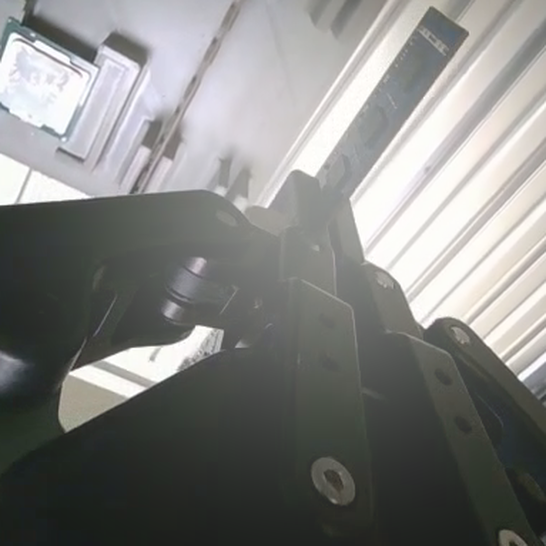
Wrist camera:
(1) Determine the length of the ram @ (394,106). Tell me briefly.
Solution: Estimated 5.2 cm.
